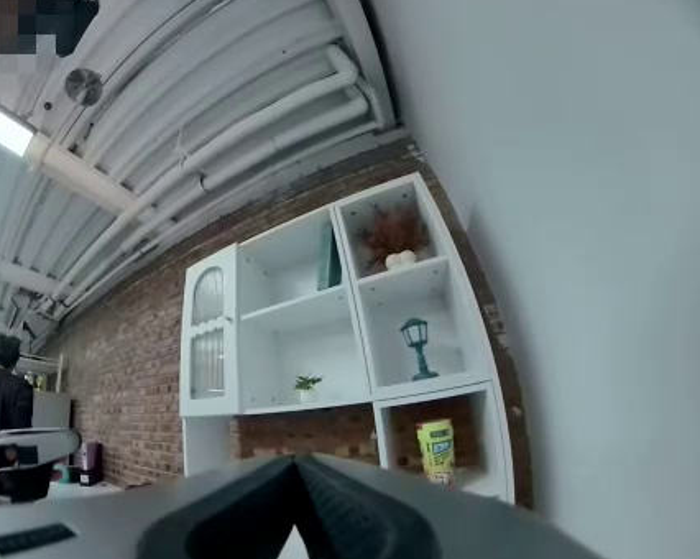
Prompt: How far away from the viewer does the spot at [421, 232] sit (m)? Tell me briefly.
Response: It's roughly 0.87m from the lens.

Prompt: Estimate the distance between the camera and the spot at [58, 318]. Report lengths in m. Tell me briefly.
Response: Close to 1.78m.

Prompt: The spot at [291, 193] is less than 0.6m from camera, true?
Response: No.

Prompt: So how far away from us is the spot at [110, 142] in this picture (m)? Tell me briefly.
Response: It's 1.16m away.

Prompt: I'm wondering how far the spot at [69, 387] is from the spot at [357, 148]. Report lengths in m. Tell me briefly.
Response: Around 3.66m, point to point.

Prompt: How far apart, point to point, are the spot at [421, 232] and the spot at [291, 193] (m)? Tell me briefly.
Response: approx 0.93m

